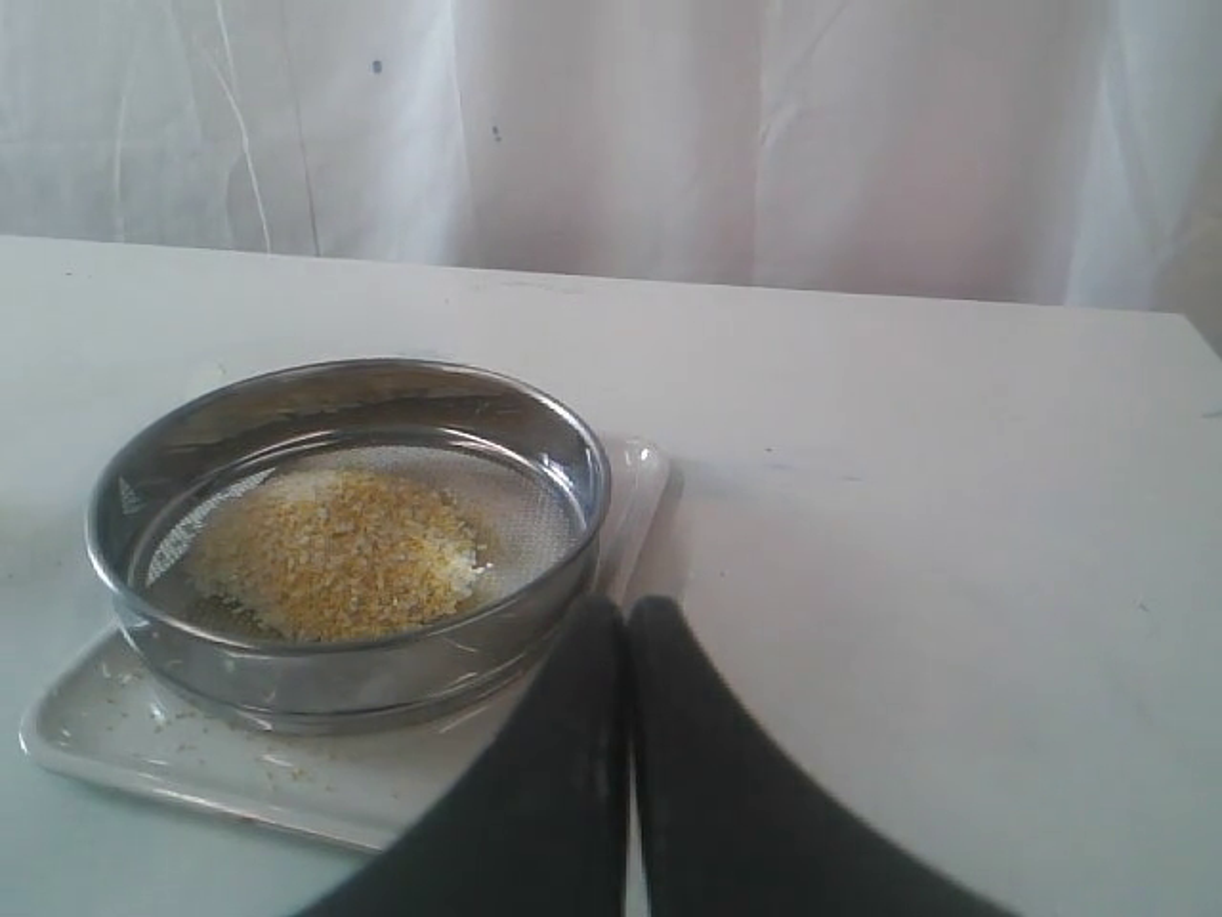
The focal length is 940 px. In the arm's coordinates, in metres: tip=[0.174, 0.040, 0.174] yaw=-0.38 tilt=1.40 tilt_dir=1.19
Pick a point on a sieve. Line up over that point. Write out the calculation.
Sieve: pixel (346, 537)
Going straight down, the gripper lands: below the picture
Gap right in the picture ≈ -0.104 m
Gap up in the picture ≈ 0.223 m
Picture right, in the arm's axes = (cos(yaw), sin(yaw)) = (cos(-0.38), sin(-0.38)) = (0.929, -0.371)
Picture up, in the arm's axes = (-sin(yaw), cos(yaw)) = (0.371, 0.929)
Move = gap right × picture right + gap up × picture up = -0.104 × (0.929, -0.371) + 0.223 × (0.371, 0.929) = (-0.014, 0.246) m
New position = tip + move = (0.174, 0.040) + (-0.014, 0.246) = (0.160, 0.286) m
Length of the move = √((-0.014)² + 0.246²) = 0.246 m
Lined up to begin with (within 0.02 m)? 0.246 ≥ 0.02, so no
